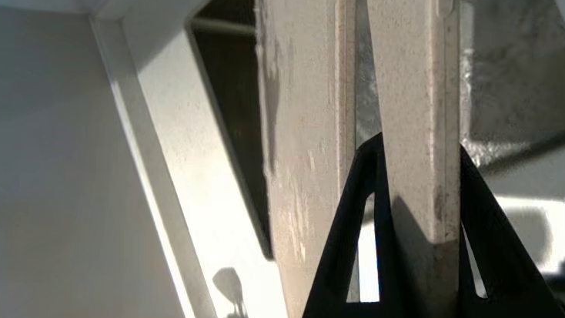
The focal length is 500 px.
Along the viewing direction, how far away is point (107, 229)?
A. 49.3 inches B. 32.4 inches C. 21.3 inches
B.
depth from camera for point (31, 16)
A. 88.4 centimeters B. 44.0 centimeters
A.
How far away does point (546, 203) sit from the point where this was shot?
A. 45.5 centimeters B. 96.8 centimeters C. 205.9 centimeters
A.
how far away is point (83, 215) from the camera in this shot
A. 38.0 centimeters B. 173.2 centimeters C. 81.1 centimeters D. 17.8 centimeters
C.
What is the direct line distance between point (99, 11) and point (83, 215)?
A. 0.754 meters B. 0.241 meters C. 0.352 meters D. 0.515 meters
C.
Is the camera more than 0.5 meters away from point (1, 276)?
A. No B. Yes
B.
